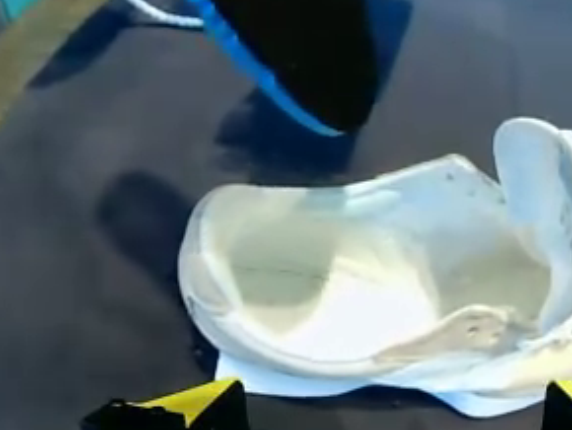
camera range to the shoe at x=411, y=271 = 21cm
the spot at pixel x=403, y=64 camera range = 37cm
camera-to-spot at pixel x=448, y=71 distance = 37cm
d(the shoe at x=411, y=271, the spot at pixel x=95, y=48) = 40cm
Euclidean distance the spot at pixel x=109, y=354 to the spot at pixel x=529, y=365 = 25cm
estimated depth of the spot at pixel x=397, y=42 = 39cm
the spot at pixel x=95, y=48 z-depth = 40cm
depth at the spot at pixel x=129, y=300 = 26cm
